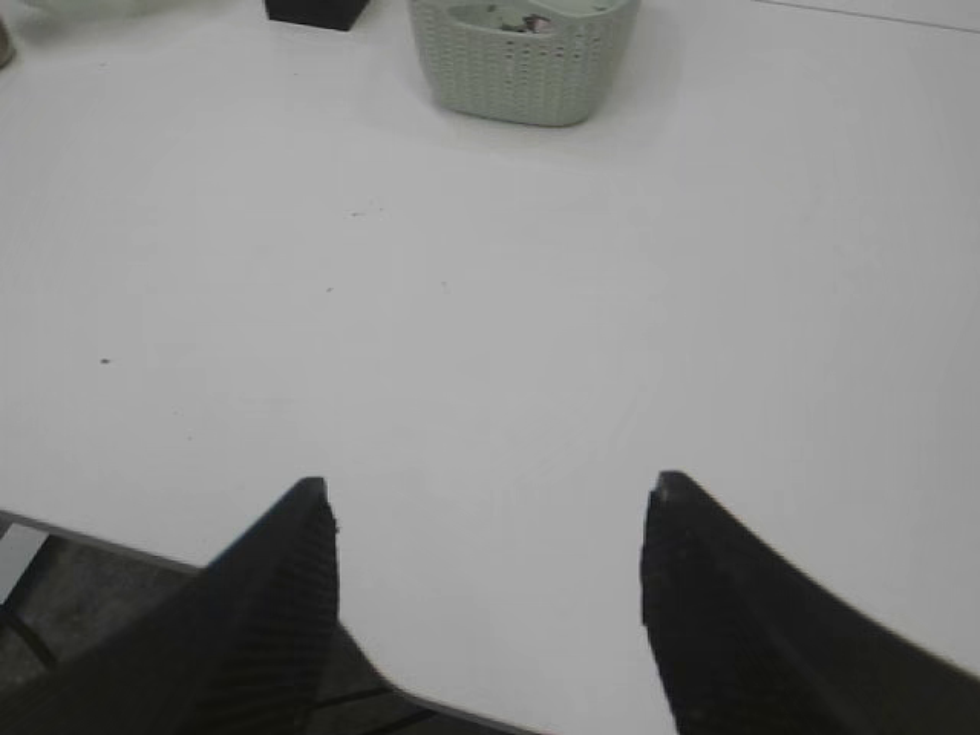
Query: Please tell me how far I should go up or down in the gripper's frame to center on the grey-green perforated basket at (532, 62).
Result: up by 1.4 inches
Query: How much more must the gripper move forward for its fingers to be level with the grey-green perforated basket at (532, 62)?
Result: 16.2 inches
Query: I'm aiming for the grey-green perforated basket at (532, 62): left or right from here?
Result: right
